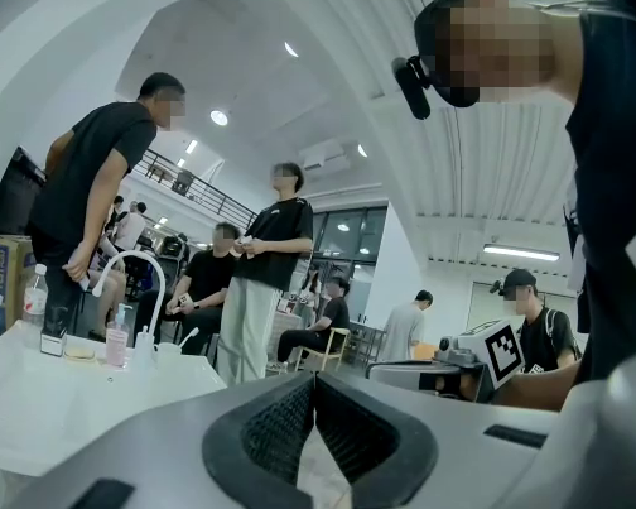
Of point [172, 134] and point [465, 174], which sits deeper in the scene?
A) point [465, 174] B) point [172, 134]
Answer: B) point [172, 134]
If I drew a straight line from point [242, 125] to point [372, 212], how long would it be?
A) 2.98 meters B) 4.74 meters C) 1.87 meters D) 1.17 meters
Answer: B) 4.74 meters
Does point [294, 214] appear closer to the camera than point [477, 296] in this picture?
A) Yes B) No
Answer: A) Yes
